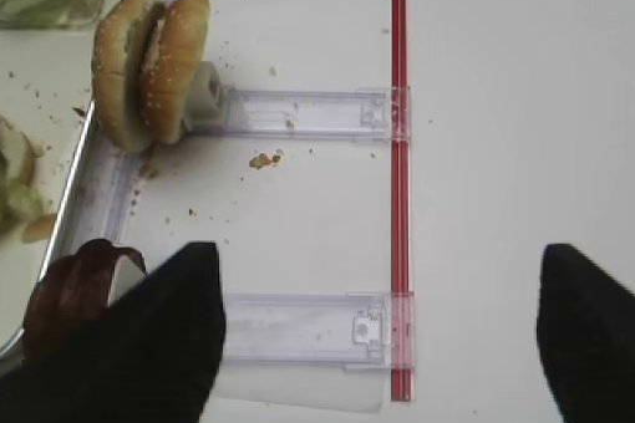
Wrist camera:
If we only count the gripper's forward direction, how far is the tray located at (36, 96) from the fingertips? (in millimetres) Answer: Estimated 271mm.
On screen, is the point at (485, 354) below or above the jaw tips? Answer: In the picture, the point at (485, 354) is below the jaw tips.
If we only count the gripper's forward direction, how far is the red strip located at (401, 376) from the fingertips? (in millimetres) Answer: Estimated 141mm.
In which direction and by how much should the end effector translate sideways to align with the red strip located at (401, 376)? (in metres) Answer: 0.011m right or so.
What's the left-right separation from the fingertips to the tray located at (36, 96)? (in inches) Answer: 8.6in left.
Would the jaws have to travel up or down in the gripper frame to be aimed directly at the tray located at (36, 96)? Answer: Go down.
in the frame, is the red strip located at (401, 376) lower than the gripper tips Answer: Yes.
